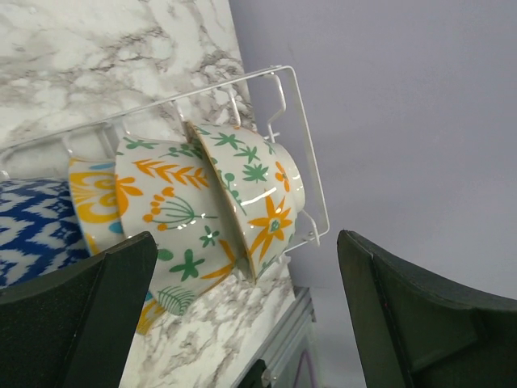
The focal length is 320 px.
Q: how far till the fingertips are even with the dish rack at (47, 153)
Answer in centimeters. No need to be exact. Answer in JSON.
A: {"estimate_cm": 14}
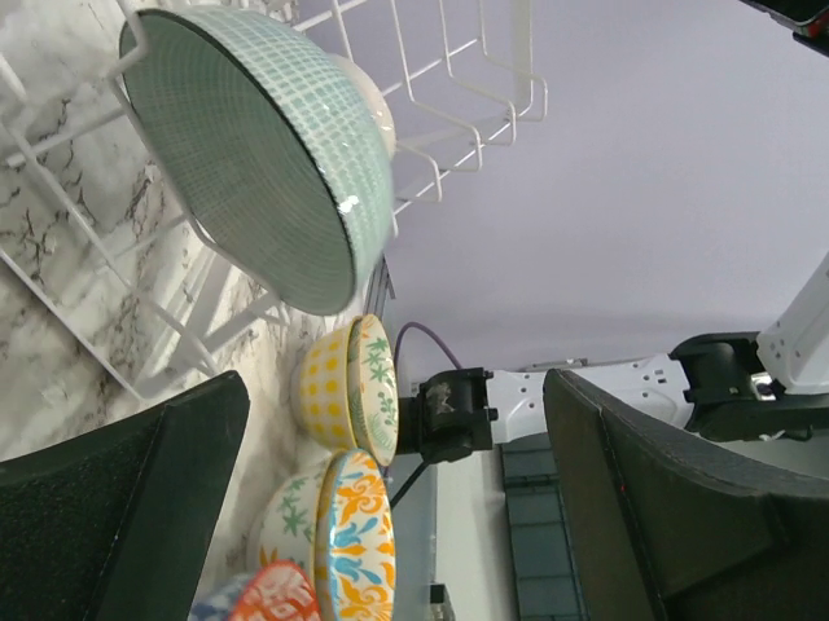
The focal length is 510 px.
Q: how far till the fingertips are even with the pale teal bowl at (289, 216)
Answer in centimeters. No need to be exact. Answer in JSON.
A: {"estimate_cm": 7}
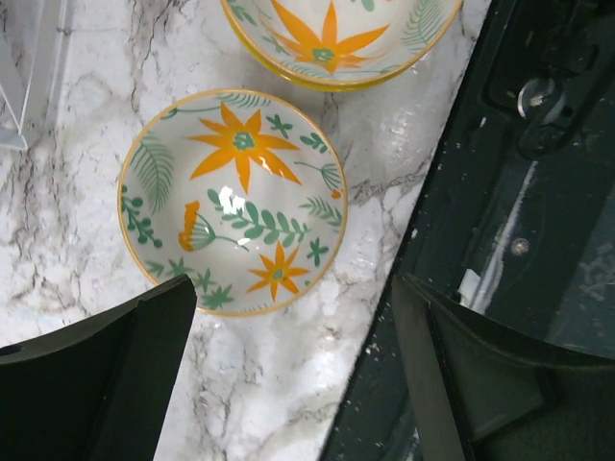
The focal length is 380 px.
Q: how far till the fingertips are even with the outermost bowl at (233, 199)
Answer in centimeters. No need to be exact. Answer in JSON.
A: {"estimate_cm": 9}
